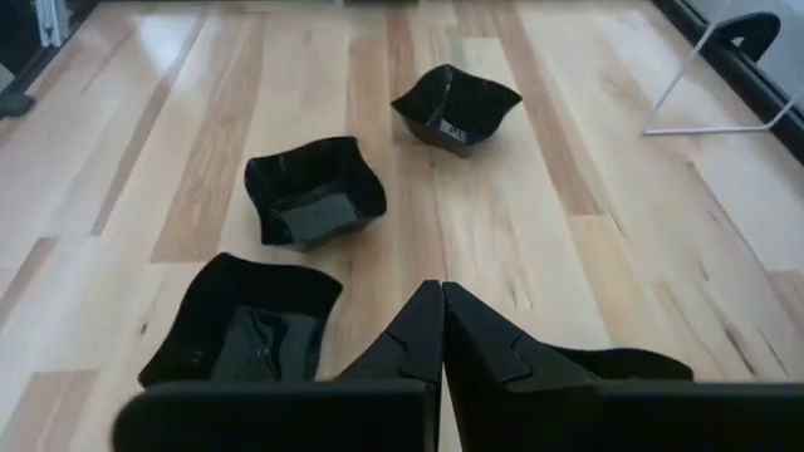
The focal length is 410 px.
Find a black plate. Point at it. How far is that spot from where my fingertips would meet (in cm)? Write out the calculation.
Where the fingertips would meet: pixel (440, 297), depth ≈ 10.9 cm
Black plate: pixel (314, 187), depth ≈ 32.8 cm
Ahead = object depth - fingertip depth = 32.8 - 10.9 = 21.9 cm
Right of the fingertips ≈ -8.1 cm
Down from the fingertips ≈ -5.2 cm
Distance = √(ahead² + right² + down²) = √(21.9² + (-8.1)² + (-5.2)²) = 23.9 cm
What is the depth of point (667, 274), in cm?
29.1
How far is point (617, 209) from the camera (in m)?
0.326
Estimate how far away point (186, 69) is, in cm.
43.1
